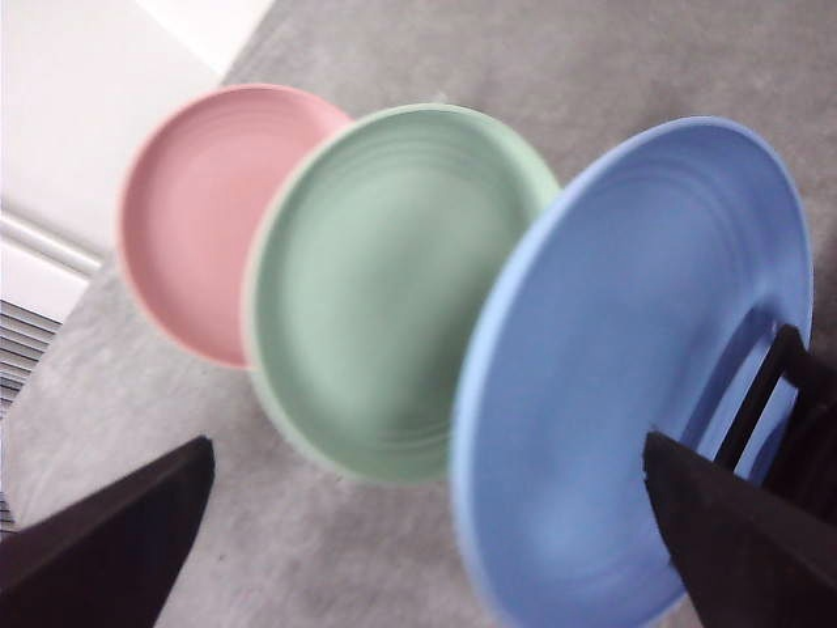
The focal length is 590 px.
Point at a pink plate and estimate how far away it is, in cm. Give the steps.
Location: (209, 215)
Endpoints: (161, 327), (266, 83)
Apparent size = sqrt((266 - 161)^2 + (327 - 83)^2) = 266 px
Real size ≈ 18.0 cm
Depth = focal length * real size / apparent size = 590 * 18.0 / 266 = 39.9 cm
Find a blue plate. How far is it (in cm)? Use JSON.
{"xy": [641, 368], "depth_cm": 23.8}
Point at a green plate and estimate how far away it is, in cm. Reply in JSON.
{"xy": [392, 287], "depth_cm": 31.8}
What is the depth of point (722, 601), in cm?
9.5
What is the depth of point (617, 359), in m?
0.229
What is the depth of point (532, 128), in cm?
46.2
